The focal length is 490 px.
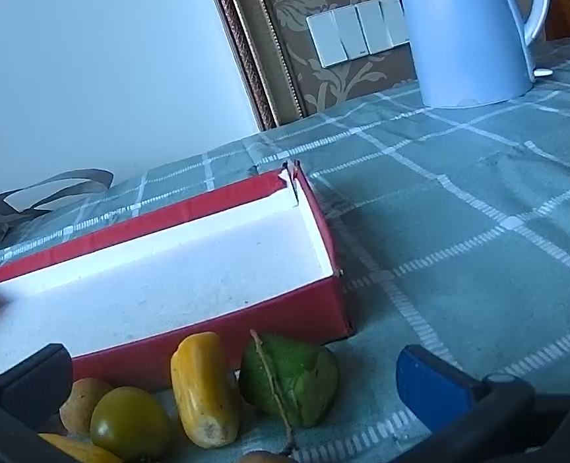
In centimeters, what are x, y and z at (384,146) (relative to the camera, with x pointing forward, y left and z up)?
(48.2, -10.1, 8.4)

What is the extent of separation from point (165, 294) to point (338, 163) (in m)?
0.228

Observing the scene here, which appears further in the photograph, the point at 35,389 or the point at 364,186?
the point at 364,186

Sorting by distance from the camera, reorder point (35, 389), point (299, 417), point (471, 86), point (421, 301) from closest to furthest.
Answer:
point (35, 389) < point (299, 417) < point (421, 301) < point (471, 86)

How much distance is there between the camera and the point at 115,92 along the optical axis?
2.572ft

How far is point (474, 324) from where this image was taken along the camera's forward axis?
21.4 cm

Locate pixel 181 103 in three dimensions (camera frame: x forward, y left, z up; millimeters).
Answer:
(811, 175, 219)

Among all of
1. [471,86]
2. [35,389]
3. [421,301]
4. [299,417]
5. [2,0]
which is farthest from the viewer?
[2,0]

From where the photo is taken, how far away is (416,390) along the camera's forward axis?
4.72 inches

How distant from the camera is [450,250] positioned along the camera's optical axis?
277 mm

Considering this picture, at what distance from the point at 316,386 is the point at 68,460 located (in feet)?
0.431

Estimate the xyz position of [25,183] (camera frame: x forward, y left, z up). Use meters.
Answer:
(0.804, 0.469, 0.088)

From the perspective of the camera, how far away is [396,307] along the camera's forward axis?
245mm

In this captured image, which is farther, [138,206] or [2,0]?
[2,0]

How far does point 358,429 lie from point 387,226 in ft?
0.577

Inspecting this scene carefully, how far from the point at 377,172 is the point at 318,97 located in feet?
1.338

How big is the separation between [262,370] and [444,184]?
236mm

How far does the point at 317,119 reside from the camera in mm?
700

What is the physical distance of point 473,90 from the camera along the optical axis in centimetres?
52.4

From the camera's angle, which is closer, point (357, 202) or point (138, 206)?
point (357, 202)

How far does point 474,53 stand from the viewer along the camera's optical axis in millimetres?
510

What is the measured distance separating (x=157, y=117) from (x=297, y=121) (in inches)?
9.82

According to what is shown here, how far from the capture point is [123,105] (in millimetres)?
795
